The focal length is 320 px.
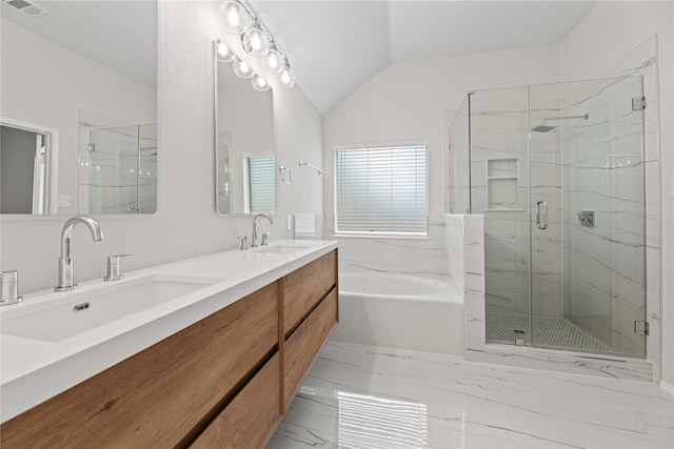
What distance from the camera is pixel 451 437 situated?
1461mm

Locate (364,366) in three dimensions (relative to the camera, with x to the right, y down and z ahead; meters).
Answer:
(0.19, 0.97, 2.14)

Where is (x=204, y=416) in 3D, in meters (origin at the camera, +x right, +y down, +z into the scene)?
(-0.31, 0.46, 0.75)

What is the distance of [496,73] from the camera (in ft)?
10.3

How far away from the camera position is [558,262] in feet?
8.21

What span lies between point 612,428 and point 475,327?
83 centimetres

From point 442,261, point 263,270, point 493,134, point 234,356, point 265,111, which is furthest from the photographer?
point 442,261

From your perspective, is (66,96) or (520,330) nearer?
(66,96)

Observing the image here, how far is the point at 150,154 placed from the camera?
1181 mm

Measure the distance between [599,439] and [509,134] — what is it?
2084 millimetres

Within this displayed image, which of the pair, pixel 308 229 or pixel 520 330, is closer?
pixel 520 330

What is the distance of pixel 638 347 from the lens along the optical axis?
200 centimetres

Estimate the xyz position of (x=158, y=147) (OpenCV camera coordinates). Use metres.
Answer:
(-0.69, -0.30, 1.22)

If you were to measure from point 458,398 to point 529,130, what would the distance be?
2.08 meters

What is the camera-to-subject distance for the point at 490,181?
2.60 meters

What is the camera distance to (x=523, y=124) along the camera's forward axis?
101 inches

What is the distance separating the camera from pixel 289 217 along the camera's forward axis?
8.46 ft

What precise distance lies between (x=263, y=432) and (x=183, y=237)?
82 centimetres

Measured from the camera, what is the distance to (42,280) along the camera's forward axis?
826 millimetres

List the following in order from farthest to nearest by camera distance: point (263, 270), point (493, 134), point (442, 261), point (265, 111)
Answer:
point (442, 261)
point (493, 134)
point (265, 111)
point (263, 270)

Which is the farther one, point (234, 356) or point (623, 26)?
point (623, 26)

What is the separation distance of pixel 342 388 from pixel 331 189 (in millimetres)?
2192

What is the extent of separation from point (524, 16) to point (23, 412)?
357 cm
